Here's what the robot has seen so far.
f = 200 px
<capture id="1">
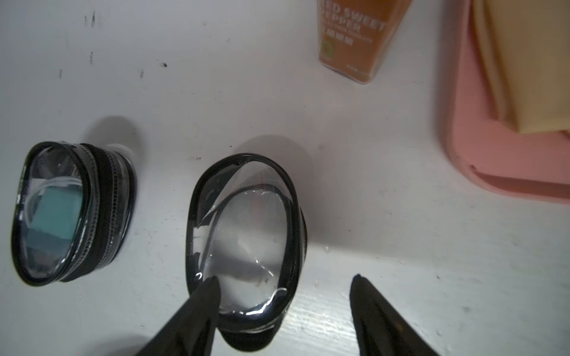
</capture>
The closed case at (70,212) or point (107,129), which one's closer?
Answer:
The closed case at (70,212)
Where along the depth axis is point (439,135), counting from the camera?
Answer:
~13.5 cm
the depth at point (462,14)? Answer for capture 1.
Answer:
~12.7 cm
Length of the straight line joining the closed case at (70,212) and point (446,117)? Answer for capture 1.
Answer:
~27.2 cm
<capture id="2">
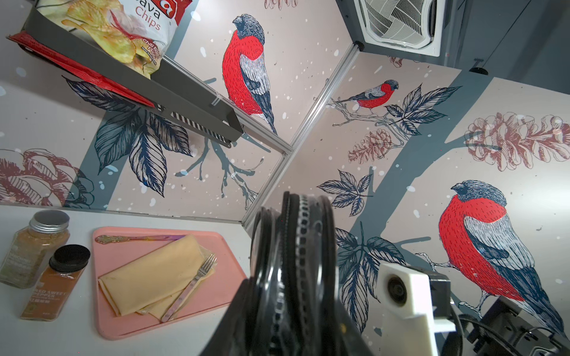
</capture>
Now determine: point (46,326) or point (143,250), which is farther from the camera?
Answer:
Point (143,250)
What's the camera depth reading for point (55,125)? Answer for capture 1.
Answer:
~20.1 cm
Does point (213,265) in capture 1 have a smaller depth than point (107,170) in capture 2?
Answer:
Yep
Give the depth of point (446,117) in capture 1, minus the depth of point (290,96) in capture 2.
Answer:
-70.5 cm
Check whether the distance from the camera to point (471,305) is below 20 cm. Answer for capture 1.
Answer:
Yep
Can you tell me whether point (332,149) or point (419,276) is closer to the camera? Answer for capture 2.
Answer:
Point (419,276)
